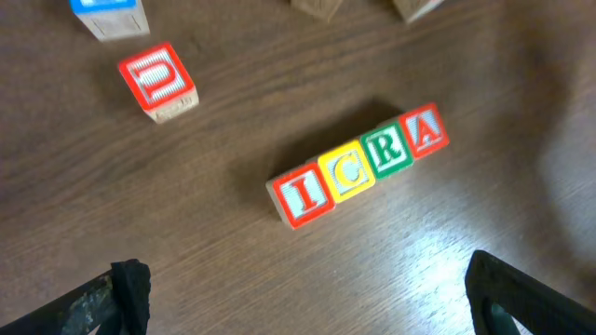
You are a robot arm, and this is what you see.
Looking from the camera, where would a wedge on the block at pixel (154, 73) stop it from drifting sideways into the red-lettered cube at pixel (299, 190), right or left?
right
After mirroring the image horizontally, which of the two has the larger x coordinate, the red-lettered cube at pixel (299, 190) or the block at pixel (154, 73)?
the block
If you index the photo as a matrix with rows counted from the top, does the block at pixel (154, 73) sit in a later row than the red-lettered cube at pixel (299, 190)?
no
